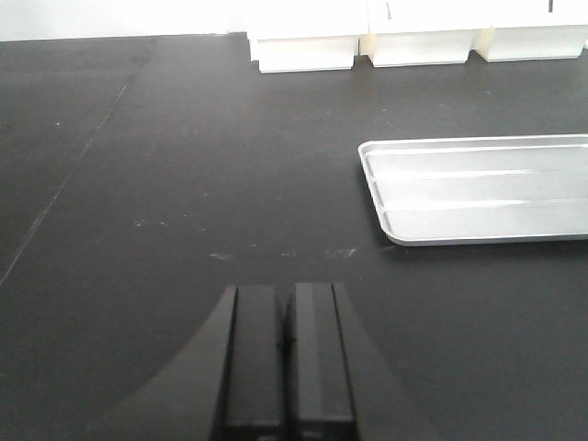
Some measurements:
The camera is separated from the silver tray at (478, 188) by 38.6 centimetres.
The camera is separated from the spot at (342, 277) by 31.1 centimetres.
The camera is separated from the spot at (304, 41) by 59.9 centimetres.
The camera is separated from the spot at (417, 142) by 43.9 centimetres.
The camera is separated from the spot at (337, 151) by 45.1 centimetres.
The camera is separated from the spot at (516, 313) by 28.2 centimetres.
